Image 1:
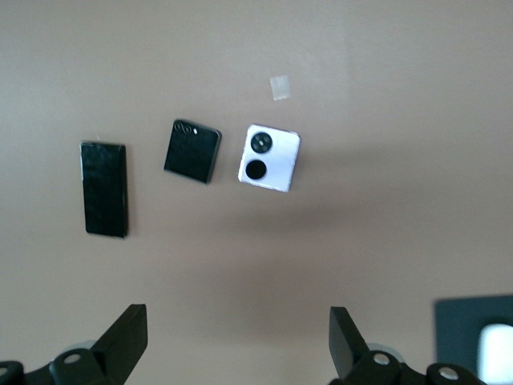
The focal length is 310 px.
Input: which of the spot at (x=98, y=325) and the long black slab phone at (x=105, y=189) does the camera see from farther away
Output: The spot at (x=98, y=325)
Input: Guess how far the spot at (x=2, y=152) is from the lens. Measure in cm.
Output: 51.5 cm
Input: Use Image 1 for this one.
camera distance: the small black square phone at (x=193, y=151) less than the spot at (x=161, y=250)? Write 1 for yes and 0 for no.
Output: 1
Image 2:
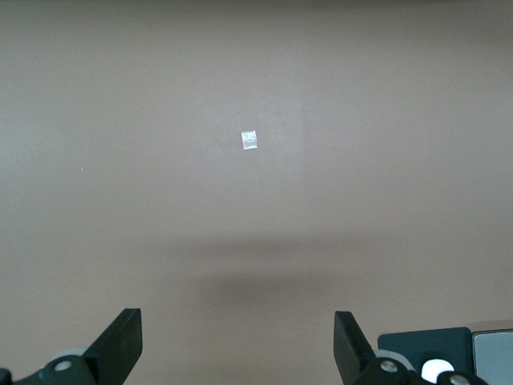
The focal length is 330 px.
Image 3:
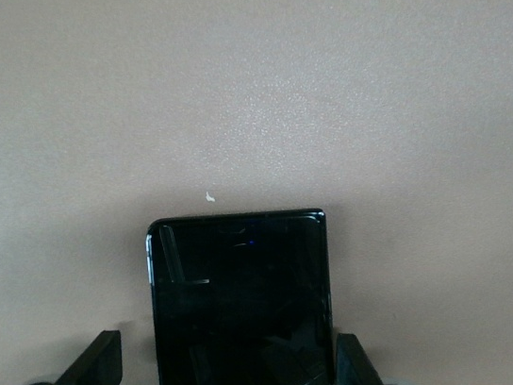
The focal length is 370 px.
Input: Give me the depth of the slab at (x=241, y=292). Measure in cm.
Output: 14.2 cm
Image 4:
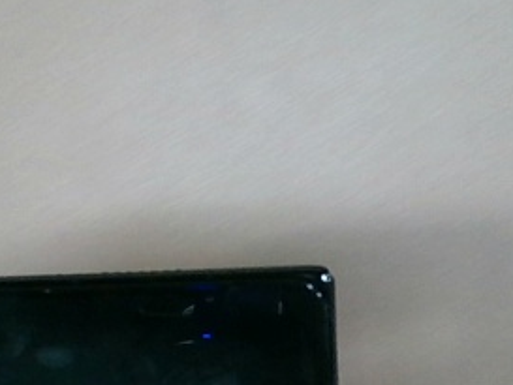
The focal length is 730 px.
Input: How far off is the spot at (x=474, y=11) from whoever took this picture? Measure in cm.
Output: 19.7 cm
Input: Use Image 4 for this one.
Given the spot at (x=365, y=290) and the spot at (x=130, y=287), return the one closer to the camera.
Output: The spot at (x=130, y=287)
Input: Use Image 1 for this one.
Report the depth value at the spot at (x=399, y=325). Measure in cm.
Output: 51.0 cm
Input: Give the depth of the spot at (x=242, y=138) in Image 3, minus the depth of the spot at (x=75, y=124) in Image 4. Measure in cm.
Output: -4.3 cm
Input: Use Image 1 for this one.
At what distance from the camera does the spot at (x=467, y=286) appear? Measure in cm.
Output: 47.7 cm
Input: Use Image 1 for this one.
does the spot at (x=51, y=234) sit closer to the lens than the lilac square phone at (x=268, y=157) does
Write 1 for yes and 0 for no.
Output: 0
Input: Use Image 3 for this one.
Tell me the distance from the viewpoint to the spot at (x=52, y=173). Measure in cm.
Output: 15.1 cm
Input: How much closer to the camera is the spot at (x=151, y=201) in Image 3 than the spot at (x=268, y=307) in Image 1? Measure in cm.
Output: 37.9 cm
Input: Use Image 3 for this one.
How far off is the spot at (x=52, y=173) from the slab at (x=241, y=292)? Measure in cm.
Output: 9.3 cm
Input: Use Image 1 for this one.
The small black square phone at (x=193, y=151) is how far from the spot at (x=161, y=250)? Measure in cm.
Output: 18.8 cm
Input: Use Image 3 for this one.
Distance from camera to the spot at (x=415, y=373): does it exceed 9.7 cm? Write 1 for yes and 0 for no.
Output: 1
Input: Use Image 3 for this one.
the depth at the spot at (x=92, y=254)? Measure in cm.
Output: 15.3 cm
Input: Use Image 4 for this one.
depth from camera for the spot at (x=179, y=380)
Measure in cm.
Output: 13.1 cm
